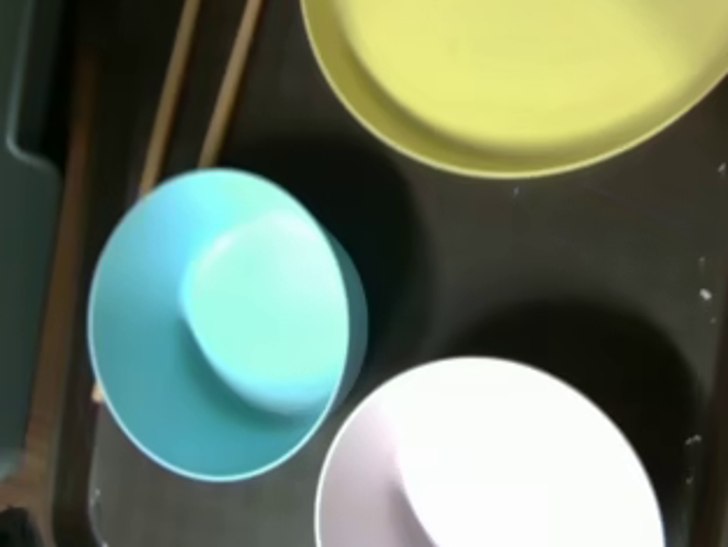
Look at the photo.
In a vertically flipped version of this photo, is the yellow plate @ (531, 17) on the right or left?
right
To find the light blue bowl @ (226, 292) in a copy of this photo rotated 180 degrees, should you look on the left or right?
right
